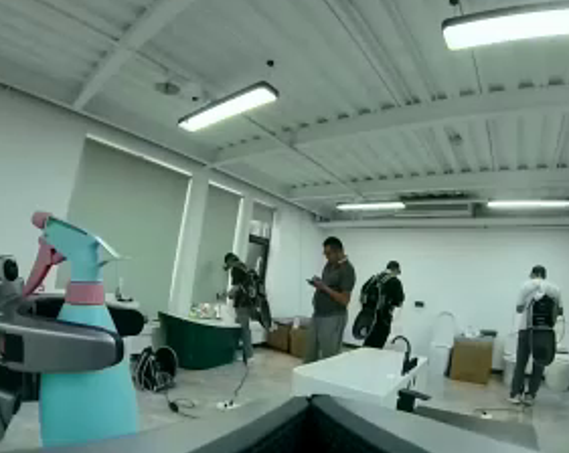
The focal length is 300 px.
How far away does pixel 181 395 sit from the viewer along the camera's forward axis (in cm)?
271.7

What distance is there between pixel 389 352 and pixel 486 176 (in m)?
2.644

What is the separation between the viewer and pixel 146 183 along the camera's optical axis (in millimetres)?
4029

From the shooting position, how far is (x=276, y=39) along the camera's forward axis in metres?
2.128

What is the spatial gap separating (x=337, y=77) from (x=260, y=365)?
3769mm

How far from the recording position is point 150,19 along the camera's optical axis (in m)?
1.749

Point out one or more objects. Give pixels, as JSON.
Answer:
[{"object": "bottle", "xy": [88, 407]}]

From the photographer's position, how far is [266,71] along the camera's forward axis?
2.522 meters

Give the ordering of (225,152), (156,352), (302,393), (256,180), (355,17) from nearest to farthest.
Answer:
(355,17) → (302,393) → (156,352) → (225,152) → (256,180)

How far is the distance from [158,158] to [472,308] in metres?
5.447

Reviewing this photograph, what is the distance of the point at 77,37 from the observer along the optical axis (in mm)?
2164

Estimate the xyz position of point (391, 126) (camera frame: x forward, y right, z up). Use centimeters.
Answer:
(269.6, 98.6, 95.2)

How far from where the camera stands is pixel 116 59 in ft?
7.138

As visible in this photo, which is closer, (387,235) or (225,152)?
(225,152)

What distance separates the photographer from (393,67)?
86.25 inches

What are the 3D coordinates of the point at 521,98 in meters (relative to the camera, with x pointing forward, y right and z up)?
(1.974, 1.878, 1.086)

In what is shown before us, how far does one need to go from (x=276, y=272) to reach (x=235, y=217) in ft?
4.177

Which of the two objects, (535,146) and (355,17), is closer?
(355,17)
